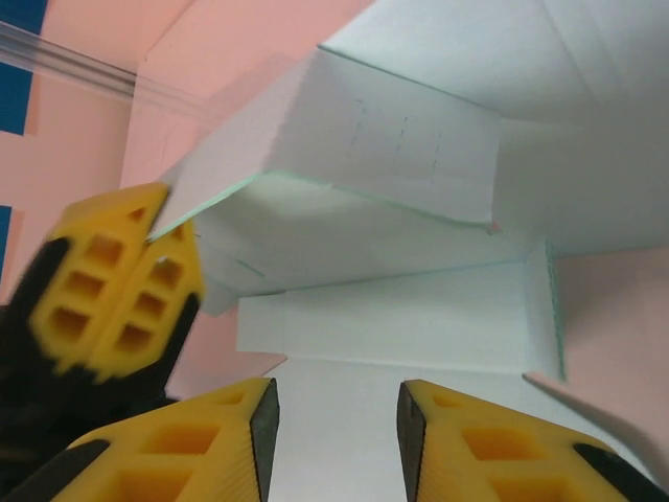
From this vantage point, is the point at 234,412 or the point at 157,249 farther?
the point at 157,249

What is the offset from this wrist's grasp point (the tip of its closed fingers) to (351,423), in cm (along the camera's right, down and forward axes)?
(0.8, 5.0, 10.4)

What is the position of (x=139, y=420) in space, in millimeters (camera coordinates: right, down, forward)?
(-33, 29, 70)

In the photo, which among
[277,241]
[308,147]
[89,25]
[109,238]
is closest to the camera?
[308,147]

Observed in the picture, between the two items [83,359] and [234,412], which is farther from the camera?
[83,359]

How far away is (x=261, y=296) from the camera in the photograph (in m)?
0.276

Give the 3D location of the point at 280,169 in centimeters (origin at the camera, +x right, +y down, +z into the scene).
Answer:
(-0.9, -1.5, 7.5)

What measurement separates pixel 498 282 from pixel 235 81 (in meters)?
0.296

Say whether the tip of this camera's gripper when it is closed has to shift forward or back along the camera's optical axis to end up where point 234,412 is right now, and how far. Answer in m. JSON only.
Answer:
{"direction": "back", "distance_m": 0.021}

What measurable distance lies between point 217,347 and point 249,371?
0.052 meters

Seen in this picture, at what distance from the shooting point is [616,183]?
4.95 inches

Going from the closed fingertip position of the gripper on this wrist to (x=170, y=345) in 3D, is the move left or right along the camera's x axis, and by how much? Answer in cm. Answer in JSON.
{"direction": "left", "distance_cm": 5.6}

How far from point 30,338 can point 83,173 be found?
2.143 ft

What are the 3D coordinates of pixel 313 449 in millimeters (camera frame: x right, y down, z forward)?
(-10, 105, 217)

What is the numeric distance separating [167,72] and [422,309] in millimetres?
493

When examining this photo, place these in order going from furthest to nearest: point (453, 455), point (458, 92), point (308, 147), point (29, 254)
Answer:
1. point (29, 254)
2. point (458, 92)
3. point (308, 147)
4. point (453, 455)

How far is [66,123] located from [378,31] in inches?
28.51

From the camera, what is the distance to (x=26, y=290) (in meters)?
0.114

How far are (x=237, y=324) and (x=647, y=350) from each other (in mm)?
242

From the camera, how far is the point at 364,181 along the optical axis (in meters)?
0.083

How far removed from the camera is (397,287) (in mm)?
187

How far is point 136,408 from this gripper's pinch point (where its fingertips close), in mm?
78

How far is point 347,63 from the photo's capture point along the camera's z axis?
94 mm

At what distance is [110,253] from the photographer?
0.129 m

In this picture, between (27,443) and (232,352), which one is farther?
(232,352)

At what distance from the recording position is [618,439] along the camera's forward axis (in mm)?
117

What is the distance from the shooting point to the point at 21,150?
61.1 centimetres
